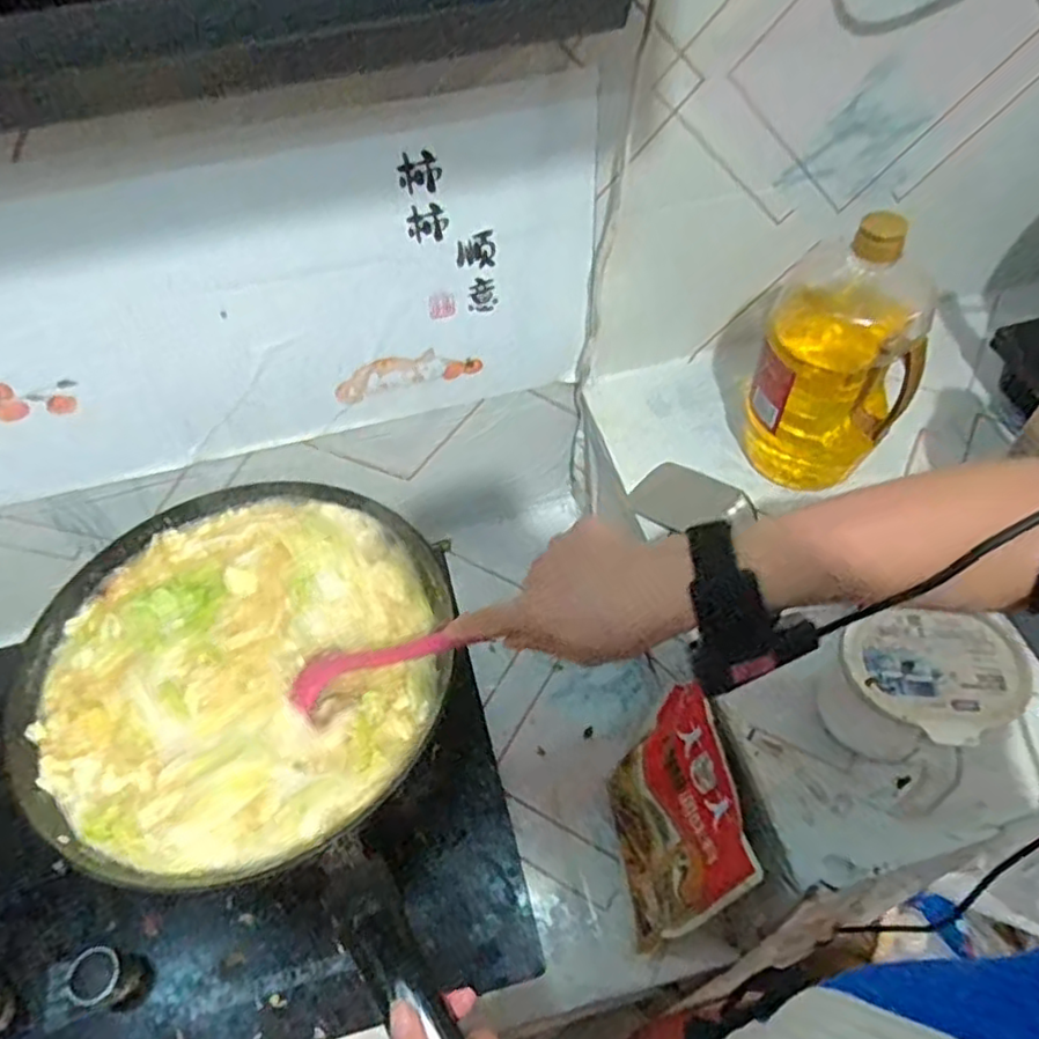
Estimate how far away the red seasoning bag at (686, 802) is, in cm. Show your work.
Opposite edges: (667, 693), (731, 904)
True size ≈ 17.8 cm
Size in pixels = sqrt((731 - 667)^2 + (904 - 693)^2) = 220 px
Focal length ≈ 770 px
Depth = focal length * true size / size in pixels = 770 * 17.8 / 220 = 62.3 cm
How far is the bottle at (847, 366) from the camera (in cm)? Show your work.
Opposite edges: (882, 210), (805, 491)
True size ≈ 23.2 cm
Size in pixels = sqrt((882 - 805)^2 + (491 - 210)^2) = 291 px
Depth = focal length * true size / size in pixels = 770 * 23.2 / 291 = 61.4 cm
